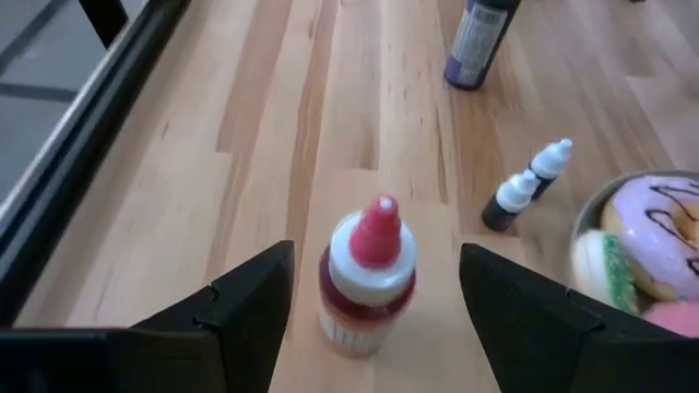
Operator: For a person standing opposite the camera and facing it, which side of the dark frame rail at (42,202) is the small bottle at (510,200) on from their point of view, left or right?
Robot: left
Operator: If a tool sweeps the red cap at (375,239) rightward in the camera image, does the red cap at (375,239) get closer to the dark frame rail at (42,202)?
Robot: no
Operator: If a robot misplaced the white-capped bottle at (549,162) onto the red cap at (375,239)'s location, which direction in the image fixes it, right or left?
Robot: right
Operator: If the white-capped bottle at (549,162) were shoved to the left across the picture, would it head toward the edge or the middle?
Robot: the middle
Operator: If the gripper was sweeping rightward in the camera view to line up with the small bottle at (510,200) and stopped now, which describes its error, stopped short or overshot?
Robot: stopped short
